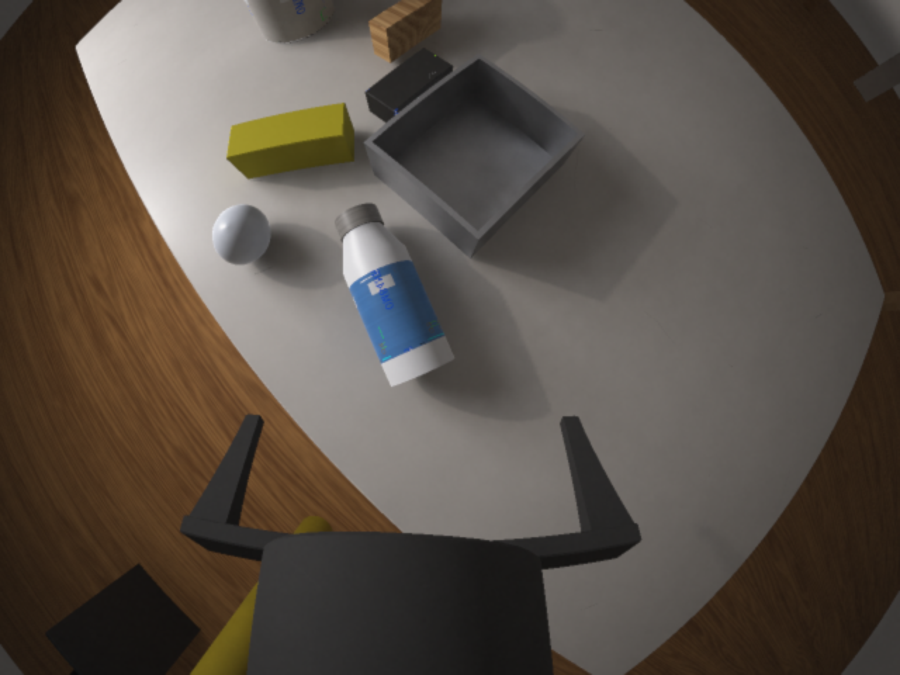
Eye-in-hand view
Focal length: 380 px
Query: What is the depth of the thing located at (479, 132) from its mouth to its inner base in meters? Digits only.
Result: 0.044
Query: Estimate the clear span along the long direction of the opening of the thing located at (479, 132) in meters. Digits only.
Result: 0.101
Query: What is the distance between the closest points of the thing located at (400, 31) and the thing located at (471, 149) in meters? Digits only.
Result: 0.071
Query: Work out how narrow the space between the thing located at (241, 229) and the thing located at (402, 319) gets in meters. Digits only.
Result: 0.048
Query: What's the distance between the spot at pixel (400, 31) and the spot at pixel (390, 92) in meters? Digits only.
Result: 0.065
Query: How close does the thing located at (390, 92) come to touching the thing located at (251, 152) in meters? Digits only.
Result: 0.020
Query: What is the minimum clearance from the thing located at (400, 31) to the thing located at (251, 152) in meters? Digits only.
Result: 0.074
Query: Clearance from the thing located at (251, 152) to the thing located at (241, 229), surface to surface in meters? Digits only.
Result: 0.033
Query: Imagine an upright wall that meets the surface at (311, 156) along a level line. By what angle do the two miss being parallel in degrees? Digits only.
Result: 0
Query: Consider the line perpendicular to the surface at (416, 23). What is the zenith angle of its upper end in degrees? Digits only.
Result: 90
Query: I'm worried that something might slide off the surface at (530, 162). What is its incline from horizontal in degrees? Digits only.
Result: 0
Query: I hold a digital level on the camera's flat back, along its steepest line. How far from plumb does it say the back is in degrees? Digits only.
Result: 87
